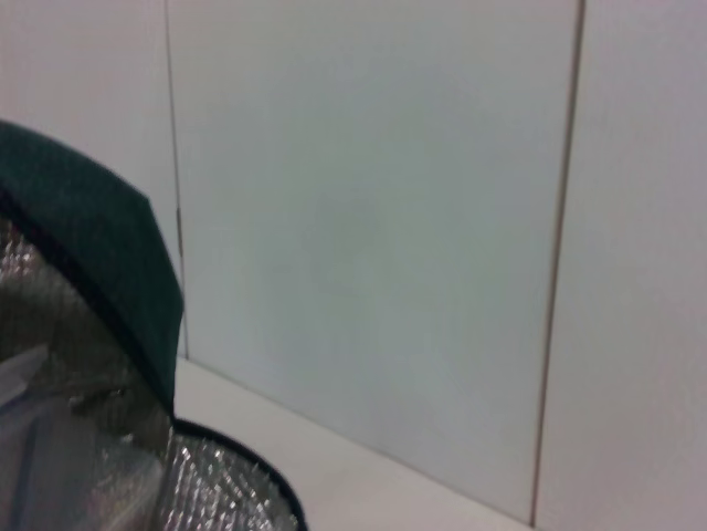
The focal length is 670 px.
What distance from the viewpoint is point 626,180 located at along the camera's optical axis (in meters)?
0.337

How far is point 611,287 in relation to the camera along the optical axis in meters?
0.353

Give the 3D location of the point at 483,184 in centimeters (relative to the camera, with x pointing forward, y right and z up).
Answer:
(38.8, 7.1, 4.9)

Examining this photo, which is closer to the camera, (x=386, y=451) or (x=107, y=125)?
(x=386, y=451)

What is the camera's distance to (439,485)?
46.3cm

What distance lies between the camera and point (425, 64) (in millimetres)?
396

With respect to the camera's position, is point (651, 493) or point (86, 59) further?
point (86, 59)

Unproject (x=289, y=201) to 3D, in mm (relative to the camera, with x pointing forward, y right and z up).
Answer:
(497, -53, 49)

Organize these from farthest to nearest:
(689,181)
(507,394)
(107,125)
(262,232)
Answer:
(107,125), (262,232), (507,394), (689,181)

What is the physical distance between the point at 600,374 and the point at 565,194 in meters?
0.100

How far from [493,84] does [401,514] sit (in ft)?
0.893

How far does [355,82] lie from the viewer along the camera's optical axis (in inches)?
17.03

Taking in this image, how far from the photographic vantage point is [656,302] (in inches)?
13.39

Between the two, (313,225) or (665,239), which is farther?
(313,225)

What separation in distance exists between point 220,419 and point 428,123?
0.301 metres

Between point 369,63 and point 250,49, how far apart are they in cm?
11.7

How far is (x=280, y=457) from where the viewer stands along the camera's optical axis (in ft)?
1.640

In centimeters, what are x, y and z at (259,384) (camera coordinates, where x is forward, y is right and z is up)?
(57.3, -8.7, -10.0)

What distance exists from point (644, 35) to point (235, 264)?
0.356m

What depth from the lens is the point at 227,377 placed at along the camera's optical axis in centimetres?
60.6

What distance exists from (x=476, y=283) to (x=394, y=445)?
0.479 feet

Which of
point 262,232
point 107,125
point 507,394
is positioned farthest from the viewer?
point 107,125

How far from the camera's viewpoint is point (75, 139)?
71.0cm
